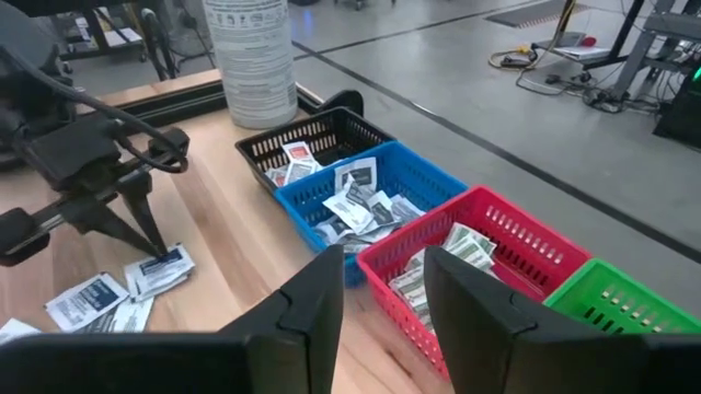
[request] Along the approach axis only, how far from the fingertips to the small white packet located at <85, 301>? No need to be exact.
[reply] 6 inches
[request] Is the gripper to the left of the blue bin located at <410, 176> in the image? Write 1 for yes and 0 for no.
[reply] 1
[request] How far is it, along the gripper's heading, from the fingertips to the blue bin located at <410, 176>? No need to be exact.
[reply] 11 inches
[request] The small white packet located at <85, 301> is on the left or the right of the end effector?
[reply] left
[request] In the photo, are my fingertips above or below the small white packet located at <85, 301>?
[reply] above
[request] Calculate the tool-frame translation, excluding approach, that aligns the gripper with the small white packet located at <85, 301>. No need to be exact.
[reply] left by 10 inches, down by 5 inches
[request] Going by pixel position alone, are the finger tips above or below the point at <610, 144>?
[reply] below
